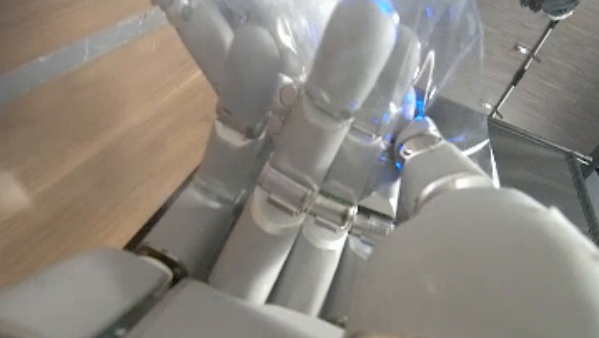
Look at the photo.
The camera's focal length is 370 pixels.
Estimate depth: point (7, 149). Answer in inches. 11.6 inches.
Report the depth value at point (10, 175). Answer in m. 0.306 meters.
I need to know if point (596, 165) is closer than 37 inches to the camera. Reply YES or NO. NO.
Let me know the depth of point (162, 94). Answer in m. 0.489 meters.
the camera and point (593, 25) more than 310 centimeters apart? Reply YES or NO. NO.
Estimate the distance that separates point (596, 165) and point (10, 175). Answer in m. 2.808 meters.
